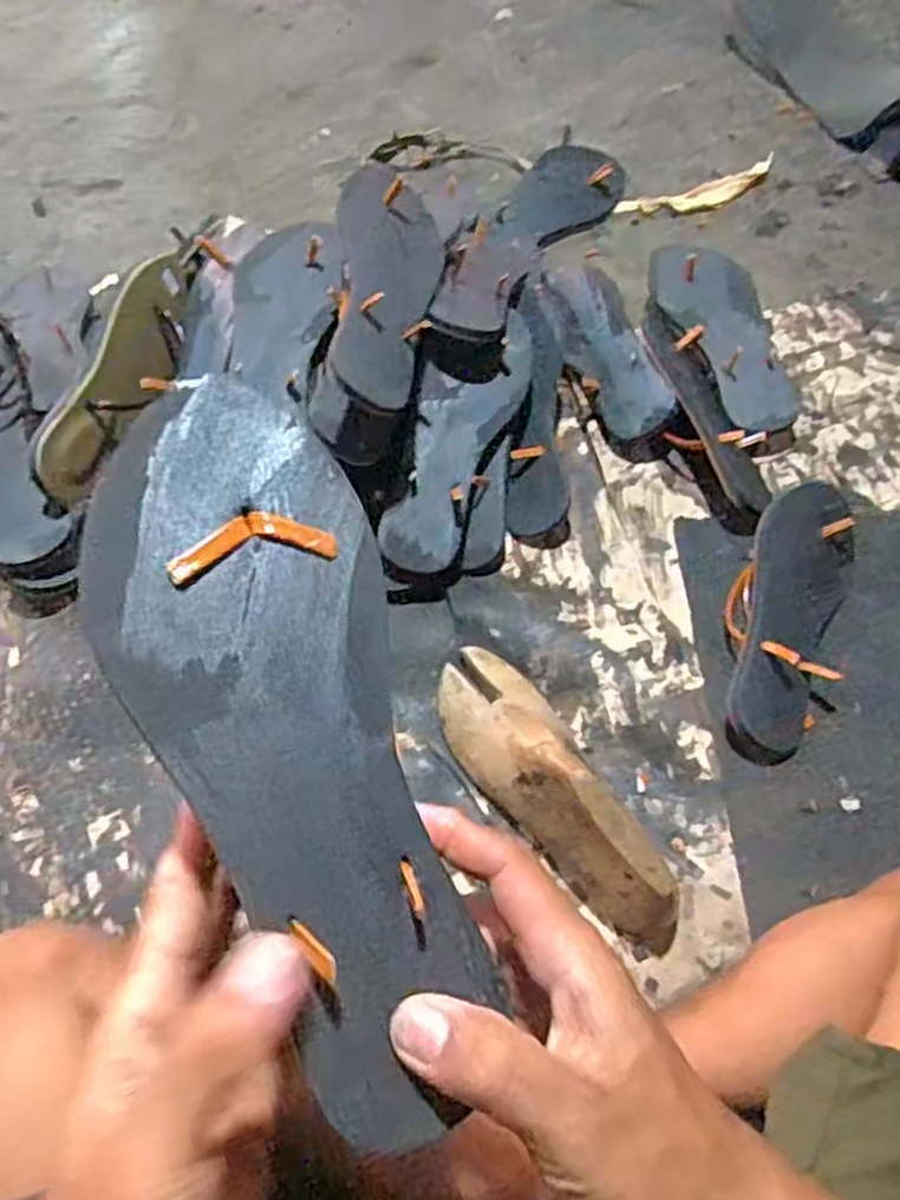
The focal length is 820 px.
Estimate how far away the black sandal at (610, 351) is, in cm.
80.1
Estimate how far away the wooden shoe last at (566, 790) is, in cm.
59.3
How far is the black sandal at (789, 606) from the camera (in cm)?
67.1
